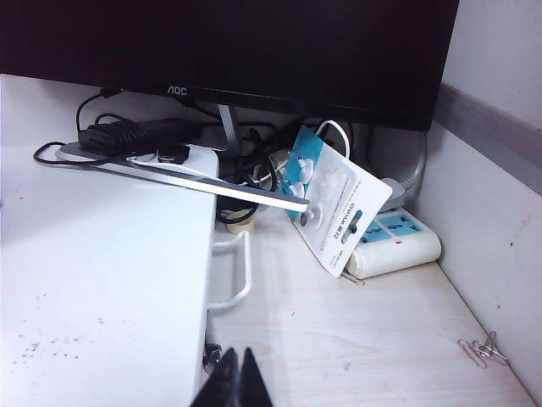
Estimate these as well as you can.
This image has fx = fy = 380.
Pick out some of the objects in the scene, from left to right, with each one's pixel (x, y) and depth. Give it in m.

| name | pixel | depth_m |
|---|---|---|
| black cable | [104, 92] | 0.520 |
| black power adapter | [124, 136] | 0.450 |
| white cable | [177, 168] | 0.439 |
| black cable | [188, 103] | 0.550 |
| white cable | [245, 235] | 0.411 |
| black cable | [251, 211] | 0.435 |
| white hook package | [344, 197] | 0.382 |
| black AOC monitor | [374, 62] | 0.370 |
| white power strip | [395, 240] | 0.381 |
| white cable | [413, 180] | 0.440 |

